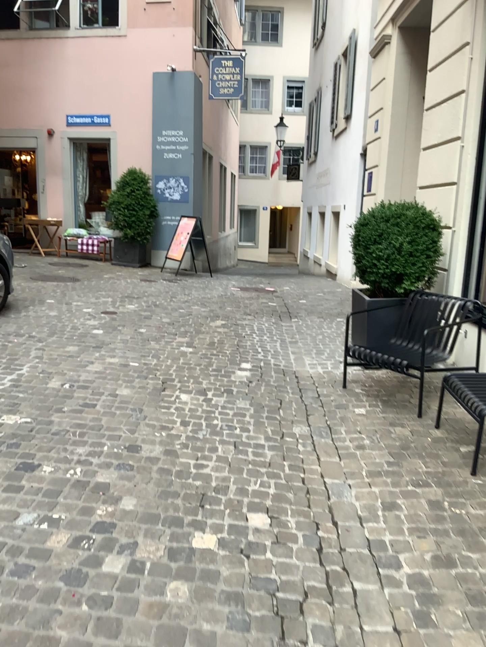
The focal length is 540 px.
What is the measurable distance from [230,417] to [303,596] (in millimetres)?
1615

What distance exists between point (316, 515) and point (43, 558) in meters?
1.22

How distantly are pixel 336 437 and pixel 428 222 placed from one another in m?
2.03

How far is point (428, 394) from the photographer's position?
4020 mm

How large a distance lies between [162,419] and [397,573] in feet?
5.66

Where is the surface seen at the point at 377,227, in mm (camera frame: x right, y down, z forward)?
(1125, -741, 4516)

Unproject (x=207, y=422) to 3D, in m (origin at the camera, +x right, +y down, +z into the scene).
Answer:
(-0.22, 0.68, 3.48)

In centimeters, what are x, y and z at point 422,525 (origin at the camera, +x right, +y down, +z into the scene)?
(83, 97, 250)

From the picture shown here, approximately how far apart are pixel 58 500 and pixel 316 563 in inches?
46.4

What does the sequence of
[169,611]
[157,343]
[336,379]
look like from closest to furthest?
[169,611] → [336,379] → [157,343]

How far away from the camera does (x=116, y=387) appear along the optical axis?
12.7 feet

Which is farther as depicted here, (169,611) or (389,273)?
(389,273)

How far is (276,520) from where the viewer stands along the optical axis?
251 centimetres

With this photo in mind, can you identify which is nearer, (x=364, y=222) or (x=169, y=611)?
(x=169, y=611)

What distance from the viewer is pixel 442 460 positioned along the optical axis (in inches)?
122

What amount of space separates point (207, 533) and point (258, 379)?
2028 millimetres

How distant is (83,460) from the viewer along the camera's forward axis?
2.84 m

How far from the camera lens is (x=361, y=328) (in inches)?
179

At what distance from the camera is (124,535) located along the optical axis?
2.27 metres

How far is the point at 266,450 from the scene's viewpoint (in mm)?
3189

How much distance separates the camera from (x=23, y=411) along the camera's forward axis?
334 cm

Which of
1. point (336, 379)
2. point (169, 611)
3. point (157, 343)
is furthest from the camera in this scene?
point (157, 343)
